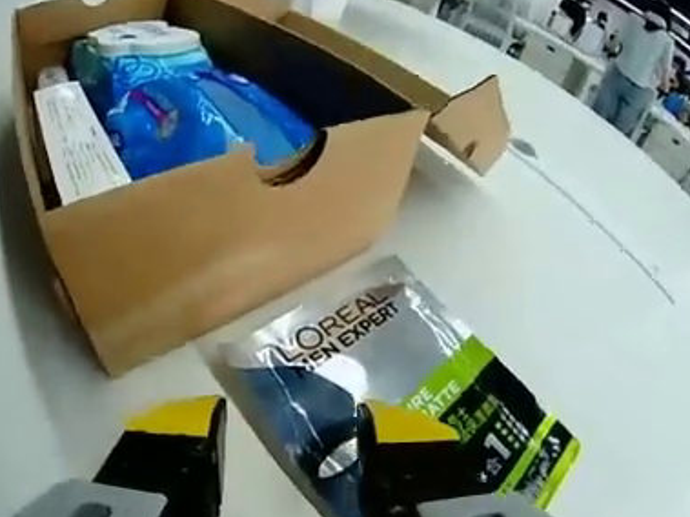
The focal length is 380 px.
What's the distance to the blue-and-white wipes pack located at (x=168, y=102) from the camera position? approx. 0.175 m
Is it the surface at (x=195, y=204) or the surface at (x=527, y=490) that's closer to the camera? the surface at (x=195, y=204)
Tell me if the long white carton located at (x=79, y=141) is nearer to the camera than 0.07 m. nope
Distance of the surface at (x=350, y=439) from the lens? approx. 0.142 m
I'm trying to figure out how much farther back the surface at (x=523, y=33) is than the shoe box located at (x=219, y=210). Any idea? approx. 2.427 m
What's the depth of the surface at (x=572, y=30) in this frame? approx. 3.793 m
